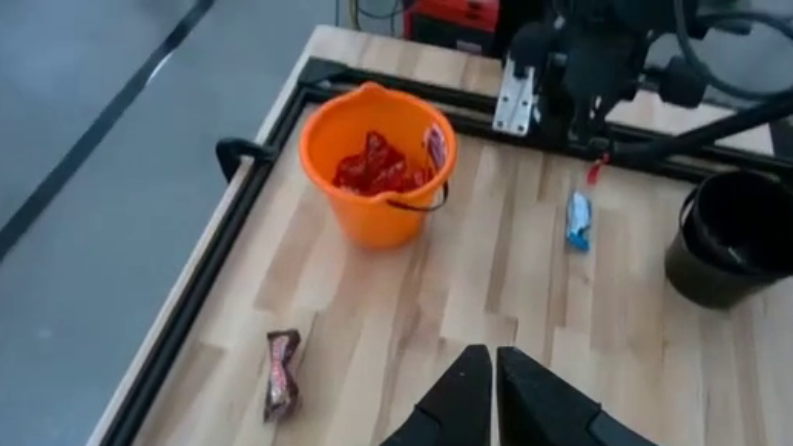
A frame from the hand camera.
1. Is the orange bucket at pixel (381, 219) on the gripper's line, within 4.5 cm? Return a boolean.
False
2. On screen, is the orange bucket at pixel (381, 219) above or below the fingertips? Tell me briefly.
The orange bucket at pixel (381, 219) appears above the fingertips in the shot.
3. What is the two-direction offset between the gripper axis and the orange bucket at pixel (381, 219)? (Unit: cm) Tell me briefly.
Move 8.6 cm to the left and 6.7 cm down.
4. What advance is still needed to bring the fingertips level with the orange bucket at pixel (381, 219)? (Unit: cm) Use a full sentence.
The approach depth from the fingertips to the orange bucket at pixel (381, 219) is about 43.4 cm.
